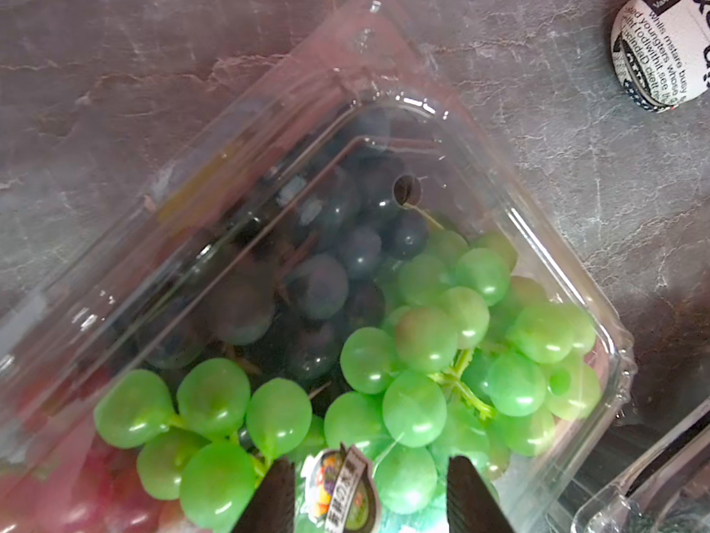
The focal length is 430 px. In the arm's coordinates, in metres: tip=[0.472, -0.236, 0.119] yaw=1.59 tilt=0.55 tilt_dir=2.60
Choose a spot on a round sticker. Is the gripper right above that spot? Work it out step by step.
Round sticker: at (340, 496)
Going straight down, the gripper lands at: (356, 453)
Error right in the image ≈ -0.004 m
Error up in the image ≈ -0.009 m
Image right, in the arm's axes = (cos(yaw), sin(yaw)) = (cos(1.59), sin(1.59)) = (-0.019, 1.000)
Image up, in the arm's axes = (-sin(yaw), cos(yaw)) = (-1.000, -0.019)
Move = error right × image right + error up × image up = -0.004 × (-0.019, 1.000) + (-0.009) × (-1.000, -0.019) = (0.009, -0.004) m
New position = tip + move = (0.472, -0.236) + (0.009, -0.004) = (0.481, -0.240) m
Length of the move = √(0.009² + (-0.004)²) = 0.010 m
Lined up (within 0.02 m)? 0.010 < 0.02, so yes
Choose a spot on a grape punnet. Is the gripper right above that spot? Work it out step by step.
Grape punnet: at (359, 321)
Going straight down, the gripper lands at: (356, 453)
Error right in the image ≈ 0.007 m
Error up in the image ≈ 0.026 m
Image right, in the arm's axes = (cos(yaw), sin(yaw)) = (cos(1.59), sin(1.59)) = (-0.019, 1.000)
Image up, in the arm's axes = (-sin(yaw), cos(yaw)) = (-1.000, -0.019)
Move = error right × image right + error up × image up = 0.007 × (-0.019, 1.000) + 0.026 × (-1.000, -0.019) = (-0.026, 0.007) m
New position = tip + move = (0.472, -0.236) + (-0.026, 0.007) = (0.446, -0.229) m
Length of the move = √((-0.026)² + 0.007²) = 0.027 m
Lined up (within 0.02 m)? 0.027 ≥ 0.02, so no
